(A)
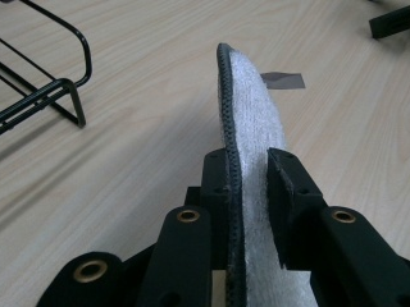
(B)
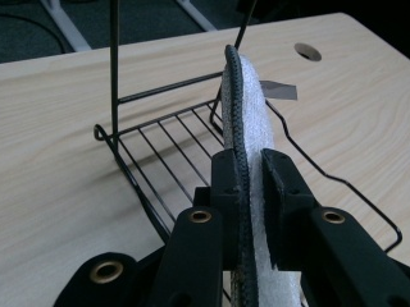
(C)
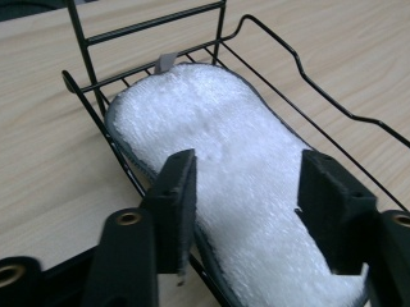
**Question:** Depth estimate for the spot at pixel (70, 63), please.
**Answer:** 9.3 in

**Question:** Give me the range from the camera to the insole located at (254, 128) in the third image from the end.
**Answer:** 4.5 in

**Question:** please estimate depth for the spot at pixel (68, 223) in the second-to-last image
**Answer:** 7.9 in

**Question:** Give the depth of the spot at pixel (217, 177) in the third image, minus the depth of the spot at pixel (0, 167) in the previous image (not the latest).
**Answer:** -3.0 in

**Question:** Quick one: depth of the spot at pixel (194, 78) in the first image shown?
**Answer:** 9.1 in

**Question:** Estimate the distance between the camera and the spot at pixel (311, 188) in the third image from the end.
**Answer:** 3.0 in

